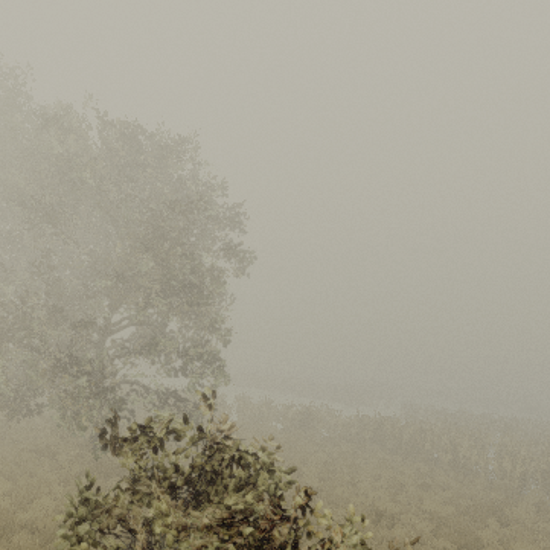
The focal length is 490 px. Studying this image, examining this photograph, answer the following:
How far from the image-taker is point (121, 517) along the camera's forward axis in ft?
19.9

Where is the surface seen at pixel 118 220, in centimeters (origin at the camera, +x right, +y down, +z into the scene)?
(-595, -207, 1794)

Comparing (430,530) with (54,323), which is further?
(54,323)

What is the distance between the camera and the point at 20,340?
16.9 metres

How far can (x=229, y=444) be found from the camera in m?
6.57

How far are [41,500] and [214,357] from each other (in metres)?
6.69

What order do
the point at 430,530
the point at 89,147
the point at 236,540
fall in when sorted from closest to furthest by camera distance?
the point at 236,540 < the point at 430,530 < the point at 89,147

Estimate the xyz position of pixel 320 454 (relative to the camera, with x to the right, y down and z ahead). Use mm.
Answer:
(1865, 7673, 21189)

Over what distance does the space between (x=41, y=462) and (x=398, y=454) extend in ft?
52.9

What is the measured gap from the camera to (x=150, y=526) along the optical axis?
630cm

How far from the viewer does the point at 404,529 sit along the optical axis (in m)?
13.5

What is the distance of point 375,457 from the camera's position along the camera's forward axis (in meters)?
21.6

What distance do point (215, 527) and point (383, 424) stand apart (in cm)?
2203

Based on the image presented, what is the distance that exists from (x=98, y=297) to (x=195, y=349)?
6335 mm

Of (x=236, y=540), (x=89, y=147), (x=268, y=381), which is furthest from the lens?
(x=268, y=381)

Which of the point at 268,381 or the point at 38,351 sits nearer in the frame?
the point at 38,351

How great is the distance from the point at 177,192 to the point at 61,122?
16.8ft

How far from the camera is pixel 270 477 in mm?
6814

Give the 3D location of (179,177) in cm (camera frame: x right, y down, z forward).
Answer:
(-354, -355, 1741)

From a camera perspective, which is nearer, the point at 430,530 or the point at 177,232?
the point at 430,530

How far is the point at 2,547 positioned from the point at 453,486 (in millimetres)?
15882
